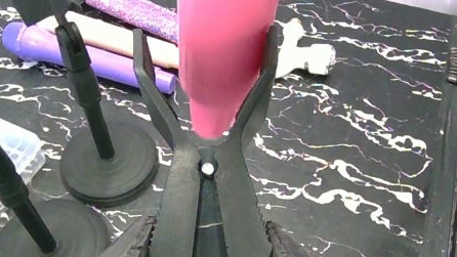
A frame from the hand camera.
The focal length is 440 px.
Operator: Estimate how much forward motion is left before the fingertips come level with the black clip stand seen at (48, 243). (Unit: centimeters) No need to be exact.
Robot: 13
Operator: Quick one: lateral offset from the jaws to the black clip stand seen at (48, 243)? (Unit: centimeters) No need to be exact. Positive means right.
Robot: -16
